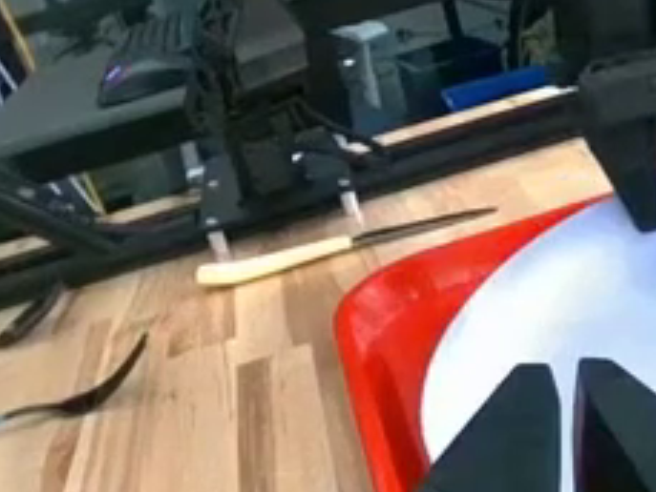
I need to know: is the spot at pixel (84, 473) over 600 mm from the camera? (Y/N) N.
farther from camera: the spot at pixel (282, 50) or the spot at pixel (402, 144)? spot at pixel (402, 144)
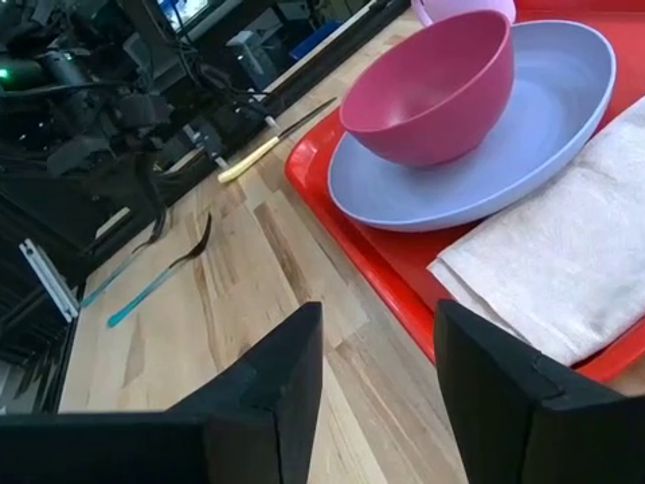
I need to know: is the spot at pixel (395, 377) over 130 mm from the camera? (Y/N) Y.
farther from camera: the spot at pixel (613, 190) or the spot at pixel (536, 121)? spot at pixel (536, 121)
